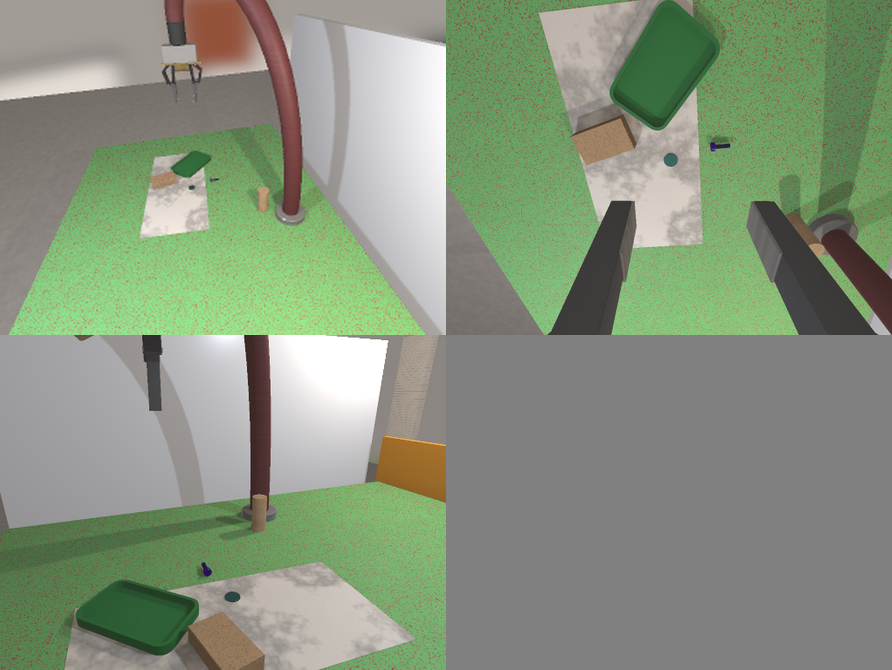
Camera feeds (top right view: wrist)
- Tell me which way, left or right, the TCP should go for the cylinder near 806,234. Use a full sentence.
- Relative to the end effector, the cylinder near 806,234 falls on the right.
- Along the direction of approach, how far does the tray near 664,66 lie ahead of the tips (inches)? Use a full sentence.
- The fingertips would come level with the tray near 664,66 after a forward move of 11.2 in.
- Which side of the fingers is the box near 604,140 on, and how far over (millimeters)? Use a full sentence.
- The left-right offset of the box near 604,140 with respect to the end effector is 113 mm left.
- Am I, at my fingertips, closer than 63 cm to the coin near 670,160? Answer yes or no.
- yes
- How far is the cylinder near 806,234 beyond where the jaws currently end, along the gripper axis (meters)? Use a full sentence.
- The approach-axis offset between the TCP and the cylinder near 806,234 is 0.219 m.
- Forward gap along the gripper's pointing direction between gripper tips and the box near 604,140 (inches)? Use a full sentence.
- The remaining forward travel before the fingers are even with the box near 604,140 is 10.3 in.
